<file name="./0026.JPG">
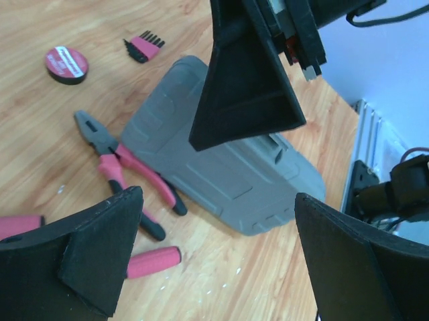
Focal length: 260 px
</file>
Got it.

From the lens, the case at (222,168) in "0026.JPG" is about 26 cm away.
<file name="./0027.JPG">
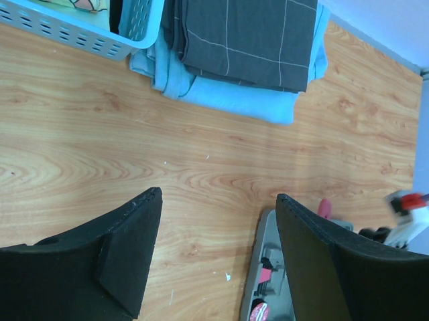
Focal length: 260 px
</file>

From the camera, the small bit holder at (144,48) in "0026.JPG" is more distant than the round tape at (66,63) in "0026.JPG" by 7 cm.
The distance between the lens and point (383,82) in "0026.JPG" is 62 cm.
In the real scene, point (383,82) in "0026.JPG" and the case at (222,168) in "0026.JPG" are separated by 57 cm, point to point.
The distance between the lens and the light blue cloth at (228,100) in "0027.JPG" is 35 cm.
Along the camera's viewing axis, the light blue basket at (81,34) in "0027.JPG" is 24 cm out.
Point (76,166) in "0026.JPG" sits 27 cm from the camera.
